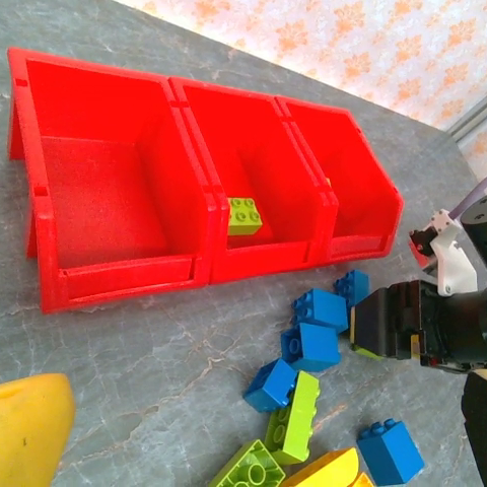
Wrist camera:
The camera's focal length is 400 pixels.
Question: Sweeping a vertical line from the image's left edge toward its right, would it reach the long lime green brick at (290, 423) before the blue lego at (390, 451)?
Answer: Yes.

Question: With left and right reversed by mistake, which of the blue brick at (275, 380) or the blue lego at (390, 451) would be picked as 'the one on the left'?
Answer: The blue lego.

